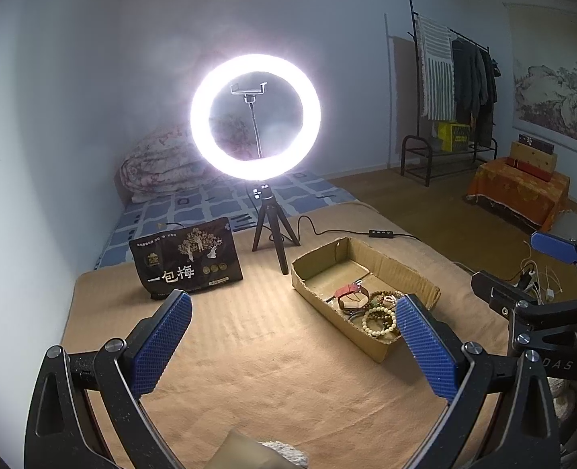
Can you tell how far the spot at (480, 300) is from the camera? I need it in cm. Tell me briefly.
Somewhere near 40.4 cm.
Please determine how far apart the spot at (277, 124) and the spot at (480, 300) are. I need it in cm. Answer in a sentence.
My estimate is 57.4 cm.
From where this photo was taken, how far away is the spot at (277, 124)? I need it in cm. Answer in a sentence.
That's 46.5 cm.
I need to know if the spot at (349, 24) is closer than 64 cm to the camera.
Nope
Depth check: is the spot at (425, 201) in front of the spot at (142, 335) from the camera's point of view?
Nope
How far back from the lens is the spot at (324, 13)? I need it in cm. Answer in a sentence.
It's about 135.0 cm away.
If I'm looking through this camera, how far away is the spot at (342, 216)? I need it in cm. Tell me briefly.
Roughly 78.6 cm.
